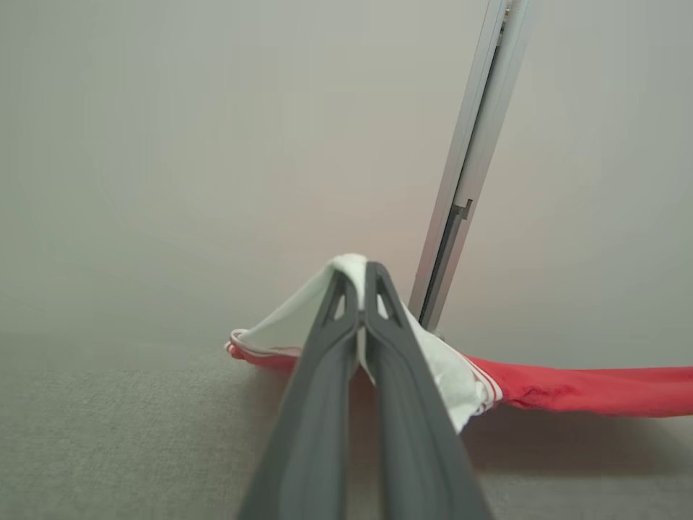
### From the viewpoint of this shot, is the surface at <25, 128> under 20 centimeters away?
no

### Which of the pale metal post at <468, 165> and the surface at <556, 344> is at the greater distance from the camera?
Looks like the surface at <556, 344>.

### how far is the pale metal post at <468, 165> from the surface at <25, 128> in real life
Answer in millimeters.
Estimated: 642 millimeters.

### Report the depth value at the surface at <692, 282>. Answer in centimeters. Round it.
Maybe 68 centimeters.

